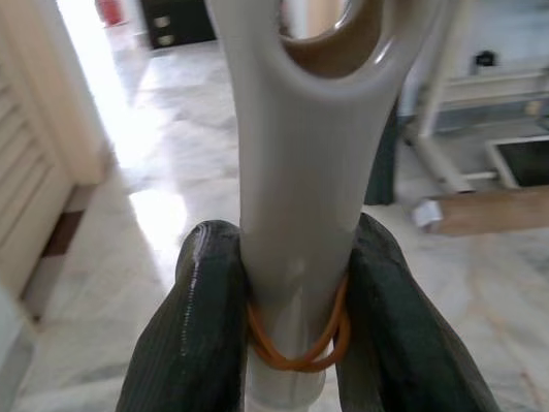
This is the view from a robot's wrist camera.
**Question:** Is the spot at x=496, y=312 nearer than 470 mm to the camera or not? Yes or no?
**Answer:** no

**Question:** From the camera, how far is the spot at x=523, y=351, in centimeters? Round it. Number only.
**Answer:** 89

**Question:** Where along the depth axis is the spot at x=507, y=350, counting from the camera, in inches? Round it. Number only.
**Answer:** 35

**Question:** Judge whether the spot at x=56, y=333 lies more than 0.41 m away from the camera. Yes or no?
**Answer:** yes

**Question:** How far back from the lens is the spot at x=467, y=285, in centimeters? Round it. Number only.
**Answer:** 103

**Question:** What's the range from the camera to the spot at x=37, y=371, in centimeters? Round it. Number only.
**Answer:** 92

